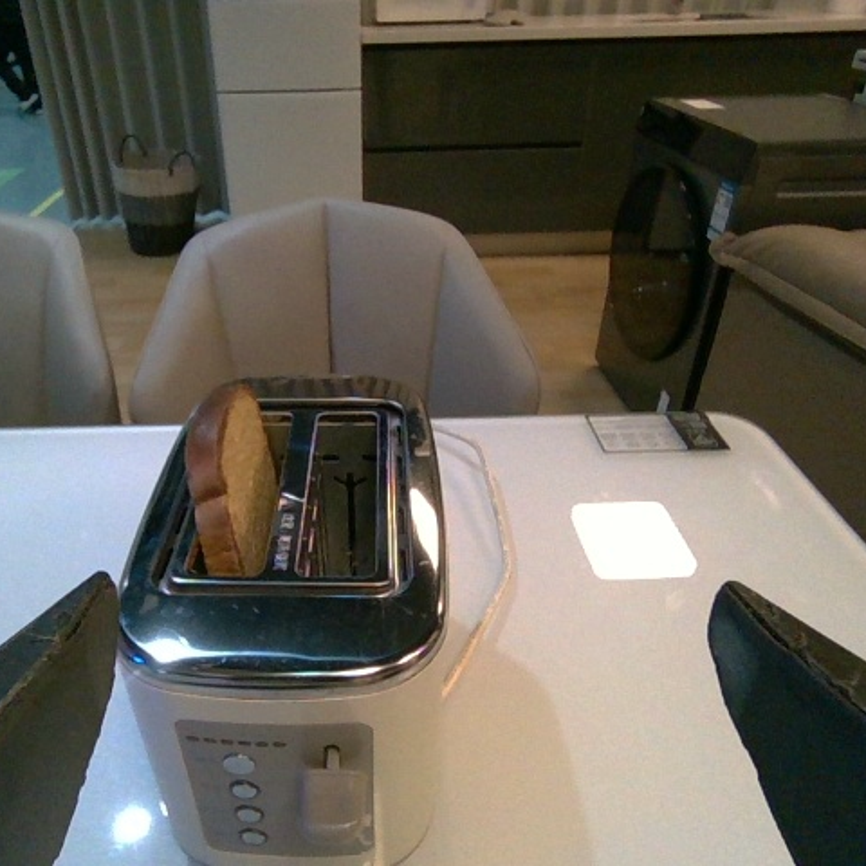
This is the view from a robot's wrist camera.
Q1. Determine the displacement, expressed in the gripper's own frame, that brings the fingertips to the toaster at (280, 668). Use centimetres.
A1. It's 3.8 cm to the left, 15.2 cm down and 12.6 cm forward in the gripper's frame.

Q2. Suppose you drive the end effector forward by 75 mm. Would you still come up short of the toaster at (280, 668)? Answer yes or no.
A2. Yes.

